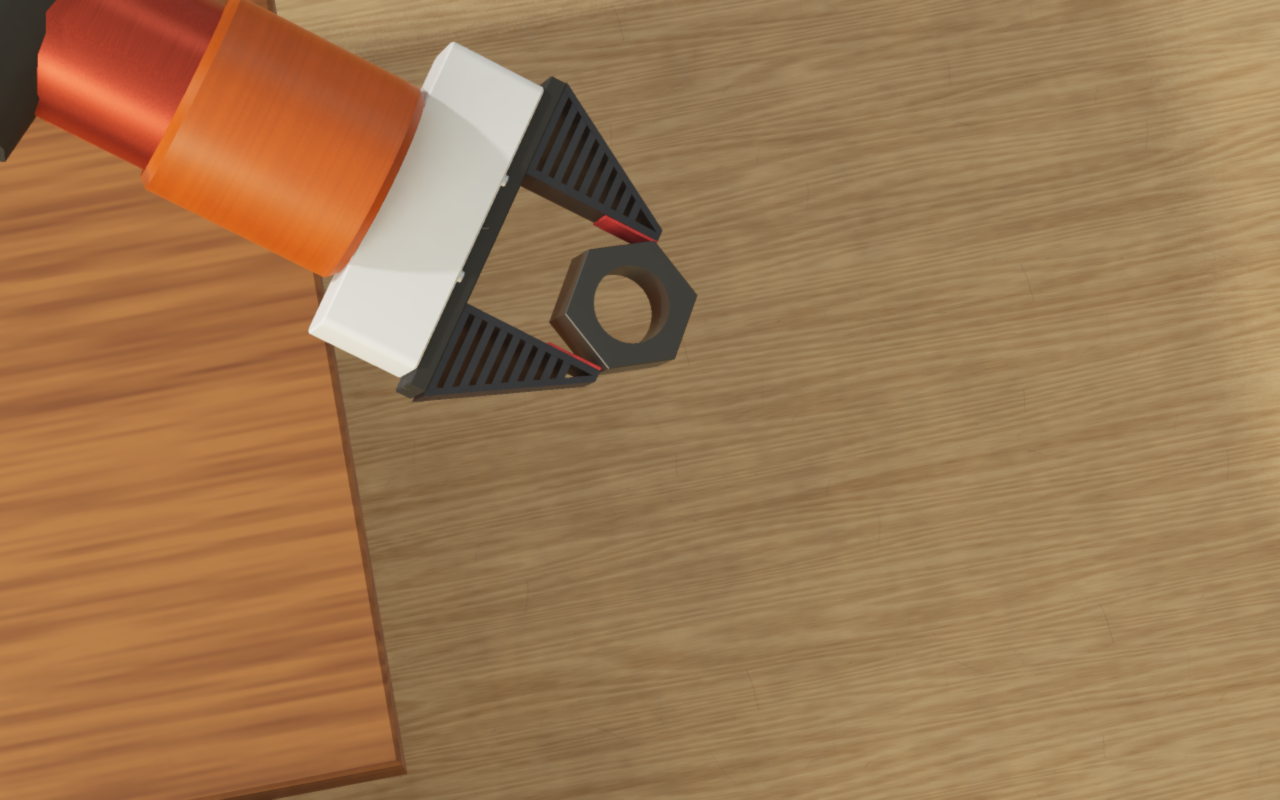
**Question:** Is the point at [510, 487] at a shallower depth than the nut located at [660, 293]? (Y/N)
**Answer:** N

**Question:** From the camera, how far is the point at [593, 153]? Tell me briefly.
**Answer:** Roughly 99.6 cm.

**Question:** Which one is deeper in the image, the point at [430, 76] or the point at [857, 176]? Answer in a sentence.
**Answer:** That's the point at [857, 176].

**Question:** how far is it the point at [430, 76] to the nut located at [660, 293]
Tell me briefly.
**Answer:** ~10.1 cm

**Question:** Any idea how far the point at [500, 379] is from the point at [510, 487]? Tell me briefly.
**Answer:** Best guess: 97.6 cm.

